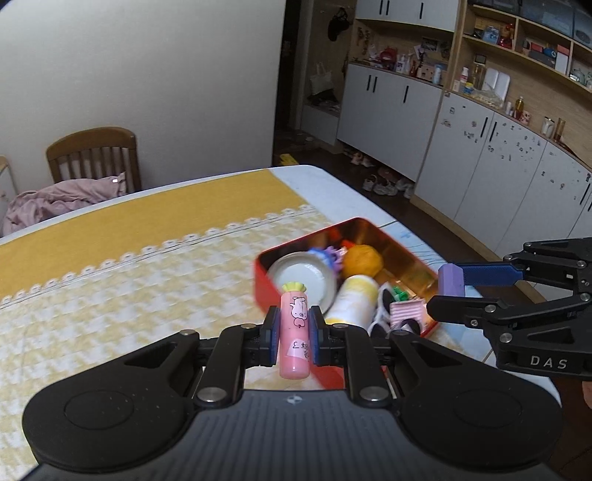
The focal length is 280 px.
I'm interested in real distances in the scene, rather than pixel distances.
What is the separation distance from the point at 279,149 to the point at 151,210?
7.593 feet

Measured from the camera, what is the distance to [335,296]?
29.7 centimetres

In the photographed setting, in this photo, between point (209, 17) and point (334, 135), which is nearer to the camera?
point (209, 17)

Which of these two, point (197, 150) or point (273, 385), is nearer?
point (273, 385)

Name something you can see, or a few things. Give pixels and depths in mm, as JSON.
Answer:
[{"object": "yellow-white bottle", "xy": [352, 300], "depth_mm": 281}, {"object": "red tin", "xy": [411, 258], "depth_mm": 338}, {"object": "purple block", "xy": [451, 279], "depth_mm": 173}]

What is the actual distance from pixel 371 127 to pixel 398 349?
2.448m

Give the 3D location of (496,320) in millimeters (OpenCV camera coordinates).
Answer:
(107, 39, 114)

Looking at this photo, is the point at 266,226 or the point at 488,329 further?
the point at 266,226

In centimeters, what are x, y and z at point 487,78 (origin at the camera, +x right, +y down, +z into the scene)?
(141.4, -122.3, 135.9)

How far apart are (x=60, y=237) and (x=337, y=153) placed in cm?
266.6

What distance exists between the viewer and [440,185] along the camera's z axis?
5.950ft

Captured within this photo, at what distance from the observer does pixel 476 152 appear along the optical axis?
1.485 metres

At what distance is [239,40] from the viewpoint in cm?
92.9

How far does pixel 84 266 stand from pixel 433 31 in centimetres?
239.1

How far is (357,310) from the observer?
0.896 feet

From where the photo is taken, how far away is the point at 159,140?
1.026 meters

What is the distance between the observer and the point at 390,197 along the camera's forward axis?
2115mm

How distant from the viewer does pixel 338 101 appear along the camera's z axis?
267.7 centimetres
